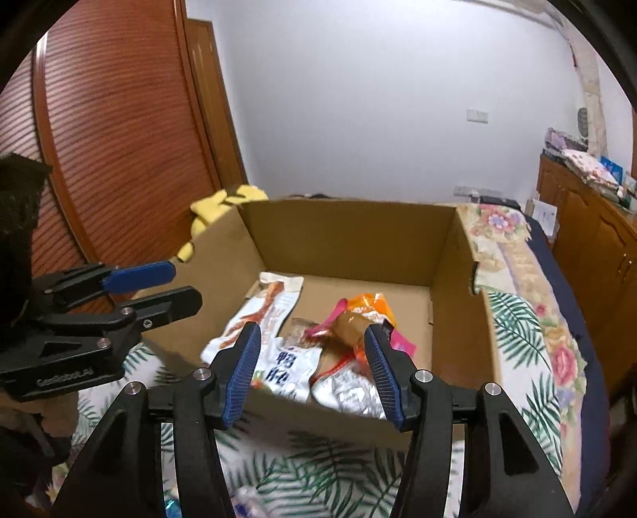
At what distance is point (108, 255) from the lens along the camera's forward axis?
608 millimetres

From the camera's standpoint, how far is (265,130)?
1828 millimetres

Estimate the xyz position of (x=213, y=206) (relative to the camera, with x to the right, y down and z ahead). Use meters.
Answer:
(-0.403, -0.238, 0.933)

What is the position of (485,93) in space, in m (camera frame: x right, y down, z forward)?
(1.217, -1.198, 1.075)

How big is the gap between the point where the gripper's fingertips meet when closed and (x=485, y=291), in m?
0.125

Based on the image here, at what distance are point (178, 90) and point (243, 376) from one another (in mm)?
1166

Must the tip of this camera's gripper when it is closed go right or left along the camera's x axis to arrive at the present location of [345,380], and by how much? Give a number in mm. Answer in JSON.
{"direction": "right", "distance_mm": 30}

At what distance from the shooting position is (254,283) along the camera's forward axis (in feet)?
1.242

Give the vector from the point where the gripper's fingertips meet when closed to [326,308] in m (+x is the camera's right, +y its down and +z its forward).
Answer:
(0.018, 0.022, 0.192)

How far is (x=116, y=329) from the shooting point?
0.087 m

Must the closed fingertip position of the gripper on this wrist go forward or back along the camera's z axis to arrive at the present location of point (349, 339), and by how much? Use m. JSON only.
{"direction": "forward", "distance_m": 0.102}

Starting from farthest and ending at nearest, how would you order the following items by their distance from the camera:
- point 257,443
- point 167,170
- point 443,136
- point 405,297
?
1. point 443,136
2. point 167,170
3. point 405,297
4. point 257,443

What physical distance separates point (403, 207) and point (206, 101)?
1.156 meters

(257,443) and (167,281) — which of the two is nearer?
(167,281)

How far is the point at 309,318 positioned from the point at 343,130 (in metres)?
1.739

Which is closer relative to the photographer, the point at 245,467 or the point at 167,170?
the point at 245,467

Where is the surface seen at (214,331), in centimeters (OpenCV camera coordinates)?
(-12.9, 8.9, 29.8)

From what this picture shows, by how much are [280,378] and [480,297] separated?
0.183 m

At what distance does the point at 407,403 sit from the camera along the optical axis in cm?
6.6

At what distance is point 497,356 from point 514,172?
206.5 cm

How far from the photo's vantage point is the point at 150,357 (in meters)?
0.286

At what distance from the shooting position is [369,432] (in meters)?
0.126

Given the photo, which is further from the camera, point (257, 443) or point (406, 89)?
point (406, 89)

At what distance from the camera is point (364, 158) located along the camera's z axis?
5.735ft

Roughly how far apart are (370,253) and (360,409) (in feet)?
0.653

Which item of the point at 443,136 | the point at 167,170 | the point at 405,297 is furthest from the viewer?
the point at 443,136

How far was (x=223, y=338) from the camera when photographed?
0.913 ft
